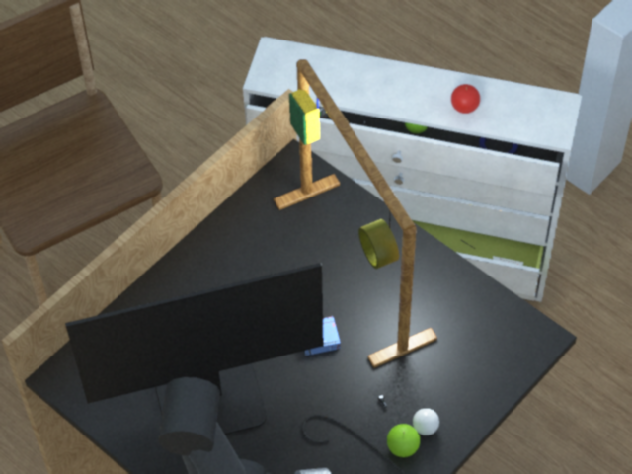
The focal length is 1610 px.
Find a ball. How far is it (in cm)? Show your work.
Pixel: (426, 422)
Edge pixels: (413, 422), (438, 422)
Span in the image = 438 − 413 = 25 px
Physical span ≈ 5.5 cm
Distance from the camera = focal length × physical span ÷ span in the image = 1610 × 5.5 ÷ 25 = 354.2 cm
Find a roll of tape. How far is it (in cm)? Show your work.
Pixel: (378, 244)
Edge pixels: (370, 223), (387, 264)
Span in the image = √((387 − 370)² + (264 − 223)²) = 44 px
Physical span ≈ 9.2 cm
Distance from the camera = focal length × physical span ÷ span in the image = 1610 × 9.2 ÷ 44 = 336.6 cm
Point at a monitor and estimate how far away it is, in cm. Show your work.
Pixel: (202, 341)
Edge pixels: (85, 392), (323, 336)
Span in the image = √((323 − 85)² + (392 − 336)²) = 244 px
Physical span ≈ 50.9 cm
Distance from the camera = focal length × physical span ÷ span in the image = 1610 × 50.9 ÷ 244 = 335.9 cm
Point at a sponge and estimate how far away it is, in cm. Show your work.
Pixel: (304, 116)
Edge pixels: (302, 90), (305, 144)
Span in the image = √((305 − 302)² + (144 − 90)²) = 54 px
Physical span ≈ 12.3 cm
Distance from the camera = focal length × physical span ÷ span in the image = 1610 × 12.3 ÷ 54 = 366.7 cm
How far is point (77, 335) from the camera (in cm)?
313.8
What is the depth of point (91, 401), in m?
3.36
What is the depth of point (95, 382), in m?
3.30
